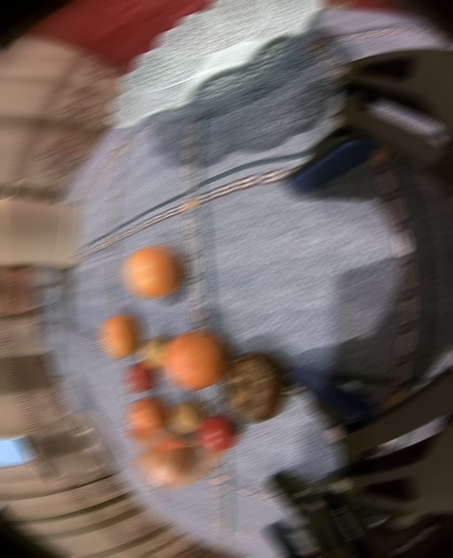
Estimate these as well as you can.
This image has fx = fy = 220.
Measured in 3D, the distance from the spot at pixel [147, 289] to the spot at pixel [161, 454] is 0.131m.
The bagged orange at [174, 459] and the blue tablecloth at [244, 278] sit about 0.153m from each other.
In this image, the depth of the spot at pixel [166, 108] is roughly 0.088m.
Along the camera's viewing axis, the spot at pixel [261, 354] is 0.108m out.
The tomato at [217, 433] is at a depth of 0.118m.
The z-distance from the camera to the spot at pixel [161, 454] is 0.122m.
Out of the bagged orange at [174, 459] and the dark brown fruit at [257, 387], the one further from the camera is the bagged orange.
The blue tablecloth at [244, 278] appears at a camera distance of 0.126m.
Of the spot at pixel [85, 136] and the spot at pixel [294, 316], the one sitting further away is the spot at pixel [85, 136].
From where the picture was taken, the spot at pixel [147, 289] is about 0.137m away.
